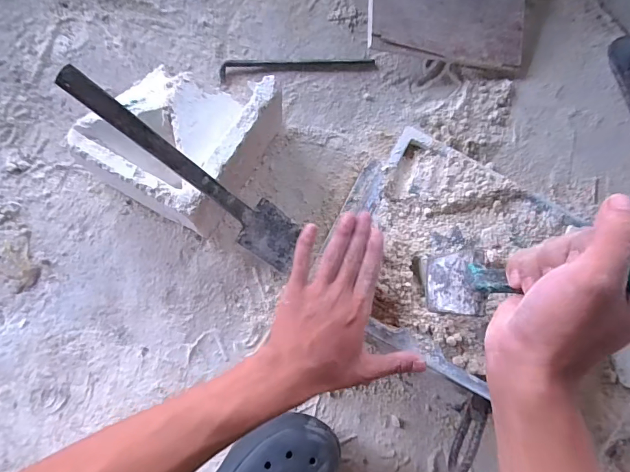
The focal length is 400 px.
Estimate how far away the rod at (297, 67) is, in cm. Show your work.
Opposite edges: (219, 76), (374, 59)
Physical span ≈ 23.2 cm
Span in pixels = √((374 − 219)² + (76 − 59)²) = 156 px
Depth = focal length × physical span / span in pixels = 400 × 23.2 / 156 = 59.5 cm
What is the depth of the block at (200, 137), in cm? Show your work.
Opposite edges: (272, 75), (178, 223)
Physical span ≈ 22.2 cm
Span in pixels = √((272 − 178)² + (223 − 75)²) = 175 px
Depth = focal length × physical span / span in pixels = 400 × 22.2 / 175 = 50.7 cm
